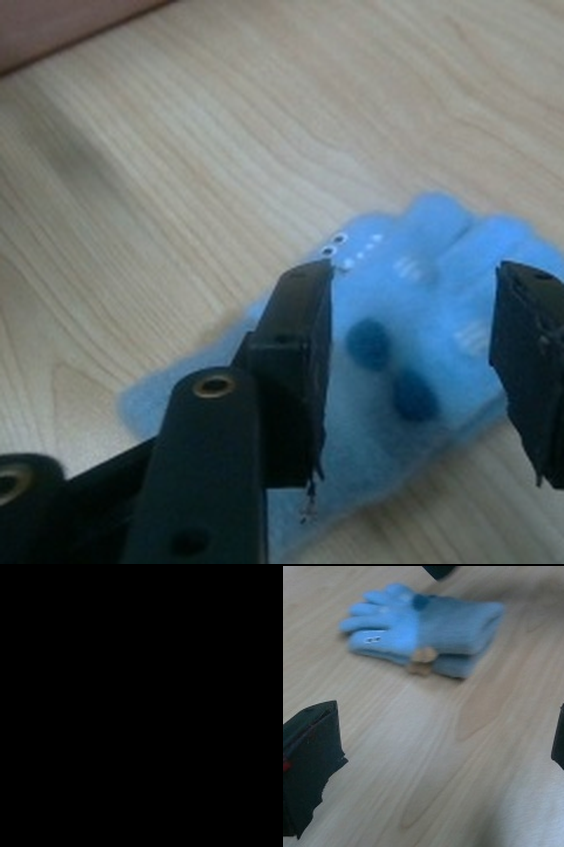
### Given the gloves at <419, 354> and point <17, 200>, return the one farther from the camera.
point <17, 200>

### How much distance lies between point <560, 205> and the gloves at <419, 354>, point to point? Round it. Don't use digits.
nine centimetres

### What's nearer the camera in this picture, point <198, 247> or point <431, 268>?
point <431, 268>

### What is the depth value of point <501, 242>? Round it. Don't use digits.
sixteen centimetres

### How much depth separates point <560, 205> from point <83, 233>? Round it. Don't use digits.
three centimetres

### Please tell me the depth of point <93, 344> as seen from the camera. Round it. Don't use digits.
nineteen centimetres

